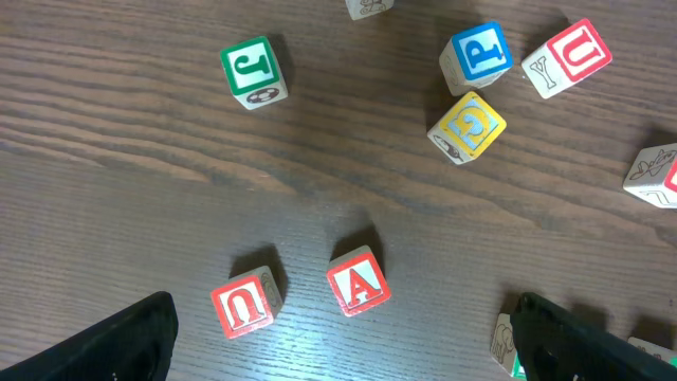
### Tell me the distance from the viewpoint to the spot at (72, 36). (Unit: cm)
Roughly 23.7 centimeters from the viewpoint.

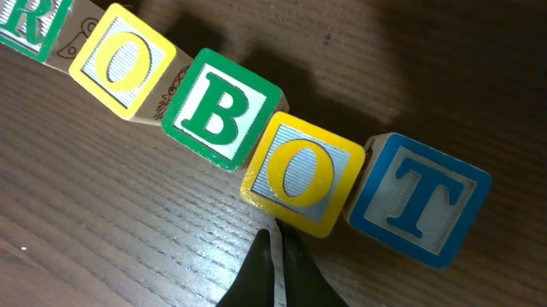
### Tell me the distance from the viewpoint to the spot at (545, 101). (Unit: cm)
Roughly 9.9 centimeters from the viewpoint.

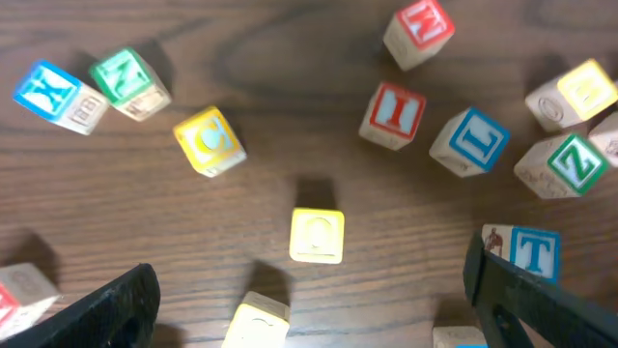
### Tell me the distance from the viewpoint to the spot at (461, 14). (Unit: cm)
Roughly 23.6 centimeters from the viewpoint.

